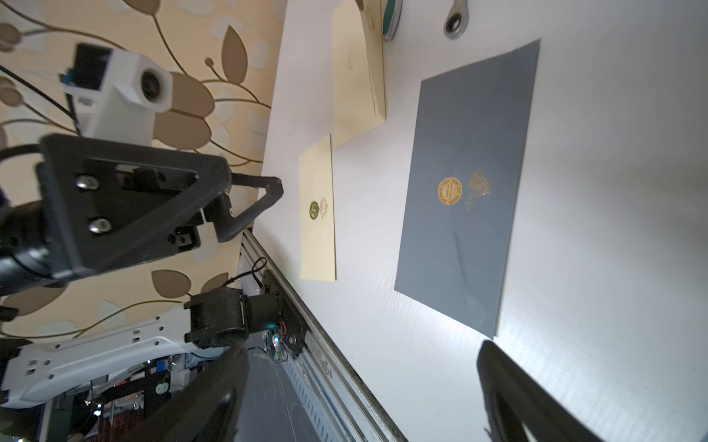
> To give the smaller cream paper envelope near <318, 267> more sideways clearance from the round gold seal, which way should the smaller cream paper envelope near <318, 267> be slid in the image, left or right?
Left.
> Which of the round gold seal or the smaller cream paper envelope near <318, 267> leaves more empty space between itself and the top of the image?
The smaller cream paper envelope.
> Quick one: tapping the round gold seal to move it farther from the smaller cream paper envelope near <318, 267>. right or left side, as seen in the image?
Left.
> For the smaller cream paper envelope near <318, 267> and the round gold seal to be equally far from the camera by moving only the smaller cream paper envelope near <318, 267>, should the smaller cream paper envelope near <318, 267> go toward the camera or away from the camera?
Toward the camera.
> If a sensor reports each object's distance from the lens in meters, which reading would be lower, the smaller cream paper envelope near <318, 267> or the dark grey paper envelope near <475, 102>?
The dark grey paper envelope.
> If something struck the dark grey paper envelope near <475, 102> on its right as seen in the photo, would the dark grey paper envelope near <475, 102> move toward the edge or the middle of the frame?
The middle.
